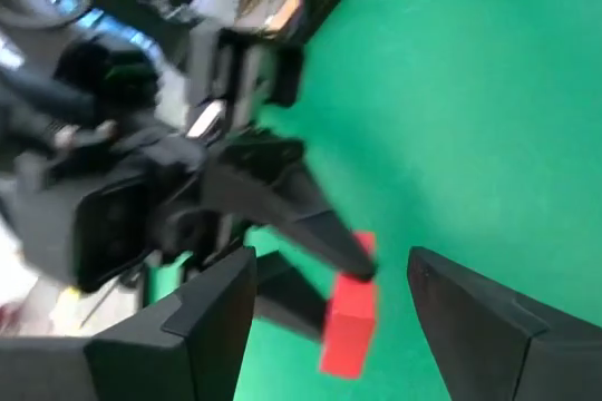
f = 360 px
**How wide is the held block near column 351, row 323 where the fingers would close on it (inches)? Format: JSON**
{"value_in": 0.7}

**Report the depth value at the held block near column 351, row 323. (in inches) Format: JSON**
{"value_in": 5.3}

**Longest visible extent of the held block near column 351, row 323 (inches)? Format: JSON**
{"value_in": 1.5}

